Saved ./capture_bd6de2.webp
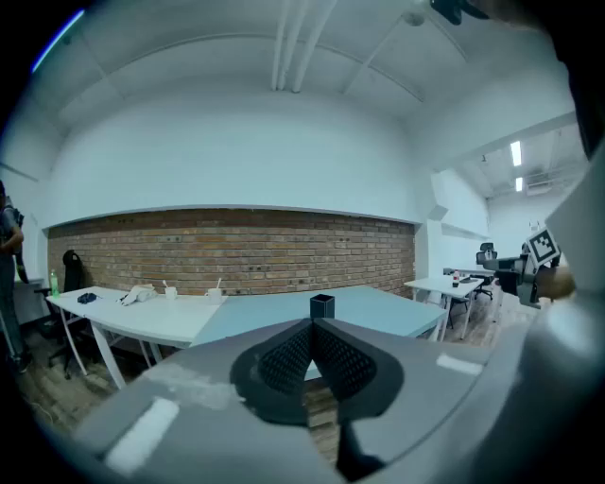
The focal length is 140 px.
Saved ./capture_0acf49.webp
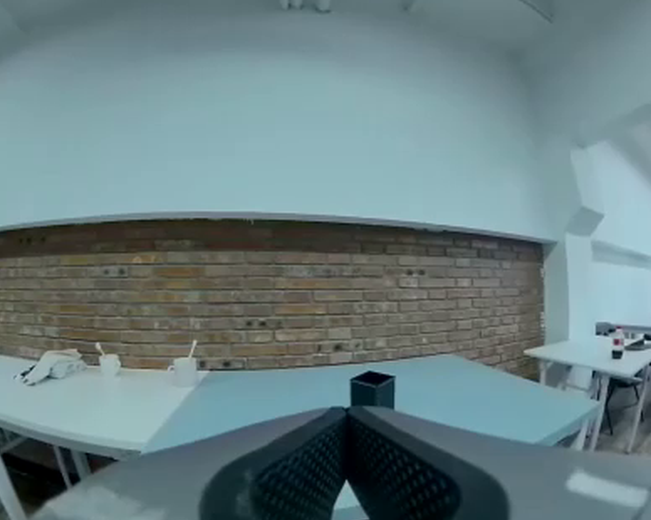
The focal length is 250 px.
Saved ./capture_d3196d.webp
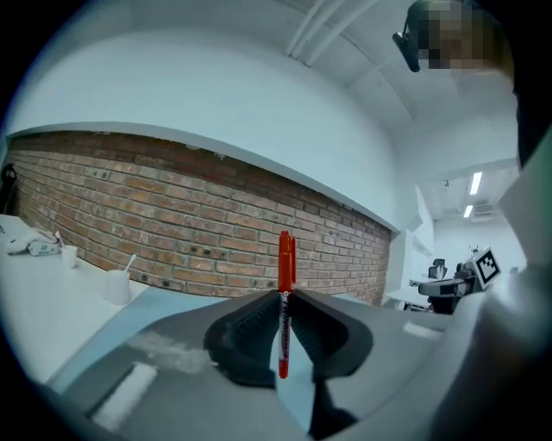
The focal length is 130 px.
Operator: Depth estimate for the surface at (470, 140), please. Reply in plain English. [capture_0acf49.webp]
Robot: The surface at (470, 140) sits about 119.5 cm away.
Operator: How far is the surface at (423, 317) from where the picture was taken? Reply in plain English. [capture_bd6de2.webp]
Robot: Depth: 50.7 cm.
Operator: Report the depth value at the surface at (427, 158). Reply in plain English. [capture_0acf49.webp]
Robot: Looks like 112.1 cm.
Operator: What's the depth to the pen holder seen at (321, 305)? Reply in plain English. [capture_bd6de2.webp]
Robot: It's roughly 56.3 cm from the lens.
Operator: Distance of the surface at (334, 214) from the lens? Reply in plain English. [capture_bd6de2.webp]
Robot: 120.0 cm or so.
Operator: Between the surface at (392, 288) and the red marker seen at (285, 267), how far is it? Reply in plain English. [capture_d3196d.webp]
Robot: They're about 170.0 cm apart.
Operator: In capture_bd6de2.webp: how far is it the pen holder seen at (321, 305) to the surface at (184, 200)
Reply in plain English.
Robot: approx 105.8 cm
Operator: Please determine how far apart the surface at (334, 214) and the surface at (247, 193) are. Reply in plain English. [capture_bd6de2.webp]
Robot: About 71.6 cm apart.
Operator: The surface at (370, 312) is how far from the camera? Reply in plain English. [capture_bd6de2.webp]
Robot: It's 65.6 cm away.
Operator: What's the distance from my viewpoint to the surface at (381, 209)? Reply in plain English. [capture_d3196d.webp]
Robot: 91.6 cm, roughly.
